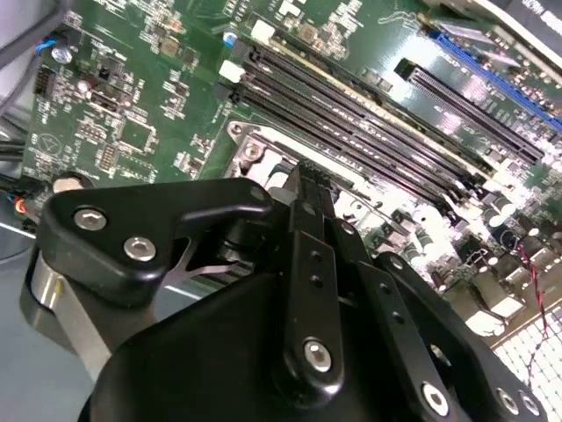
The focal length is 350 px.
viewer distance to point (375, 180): 7.8 inches
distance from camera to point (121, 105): 6.9 inches
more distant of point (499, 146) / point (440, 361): point (499, 146)
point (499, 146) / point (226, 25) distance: 6.1 inches
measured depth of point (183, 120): 7.1 inches
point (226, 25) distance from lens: 6.2 inches
